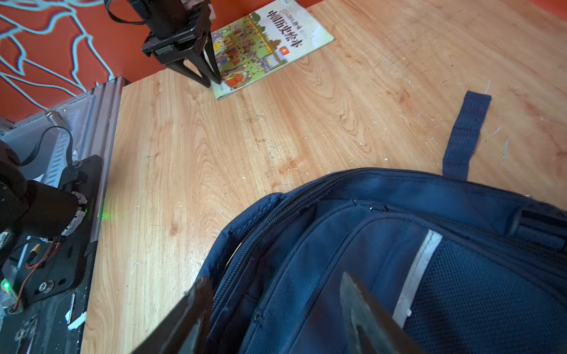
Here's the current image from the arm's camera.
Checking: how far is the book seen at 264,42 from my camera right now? 15.5 in or so.
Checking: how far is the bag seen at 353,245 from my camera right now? 6.1 in or so.
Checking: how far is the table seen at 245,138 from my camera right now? 11.9 in or so.
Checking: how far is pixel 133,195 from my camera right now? 11.9 in or so.
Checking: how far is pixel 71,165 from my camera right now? 13.4 in or so.
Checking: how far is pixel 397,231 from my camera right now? 6.3 in or so.
